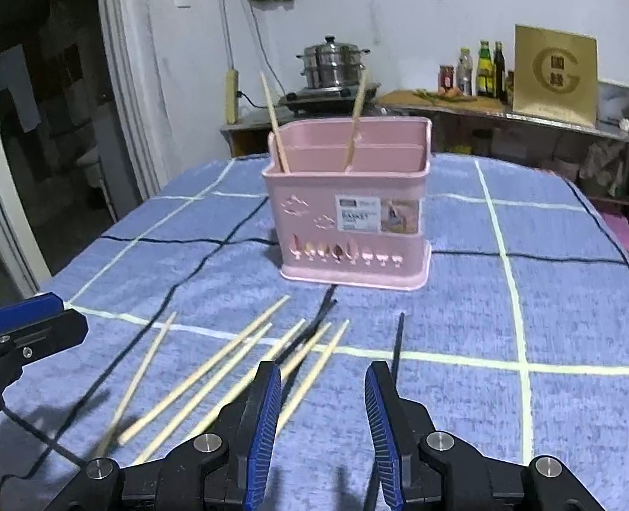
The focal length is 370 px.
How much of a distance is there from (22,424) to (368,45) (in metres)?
1.773

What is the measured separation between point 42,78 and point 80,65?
16.43 inches

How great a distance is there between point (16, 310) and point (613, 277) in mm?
499

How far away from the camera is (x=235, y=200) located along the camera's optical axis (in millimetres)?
576

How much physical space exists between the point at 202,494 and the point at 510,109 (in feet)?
4.498

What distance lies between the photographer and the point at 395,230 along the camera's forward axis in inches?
12.05

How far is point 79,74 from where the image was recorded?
2.302 metres

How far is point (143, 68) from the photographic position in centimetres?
108.8

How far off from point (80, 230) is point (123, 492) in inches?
122.85

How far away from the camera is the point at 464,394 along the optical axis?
218mm

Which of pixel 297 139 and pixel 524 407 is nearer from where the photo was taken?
pixel 524 407

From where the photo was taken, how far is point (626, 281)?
0.276 m

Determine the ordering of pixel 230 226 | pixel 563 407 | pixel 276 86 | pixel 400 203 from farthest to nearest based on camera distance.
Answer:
pixel 276 86 → pixel 230 226 → pixel 400 203 → pixel 563 407

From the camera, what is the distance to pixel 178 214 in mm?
564

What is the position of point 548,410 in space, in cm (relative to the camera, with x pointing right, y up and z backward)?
(15.7, -10.1, -19.0)

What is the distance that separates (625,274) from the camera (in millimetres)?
285

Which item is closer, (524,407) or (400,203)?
(524,407)

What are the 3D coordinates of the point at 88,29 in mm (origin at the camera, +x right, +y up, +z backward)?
(-1805, 1858, -2080)

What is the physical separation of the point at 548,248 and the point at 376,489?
1.058 ft

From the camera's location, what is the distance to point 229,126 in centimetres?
143.0

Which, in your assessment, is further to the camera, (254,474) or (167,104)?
(167,104)

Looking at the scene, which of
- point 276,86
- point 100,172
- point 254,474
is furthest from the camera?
point 100,172

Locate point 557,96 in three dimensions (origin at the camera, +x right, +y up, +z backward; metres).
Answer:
(0.780, 0.537, -0.908)
